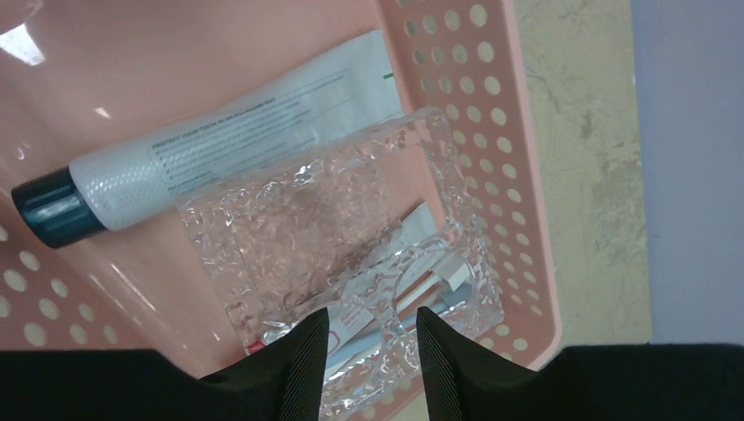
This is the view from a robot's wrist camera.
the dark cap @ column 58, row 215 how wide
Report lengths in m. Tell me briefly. To fit around the dark cap @ column 58, row 215, the fingers should spread 0.020 meters.
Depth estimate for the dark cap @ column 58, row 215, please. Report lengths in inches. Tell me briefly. The dark cap @ column 58, row 215 sits 5.4 inches from the camera.
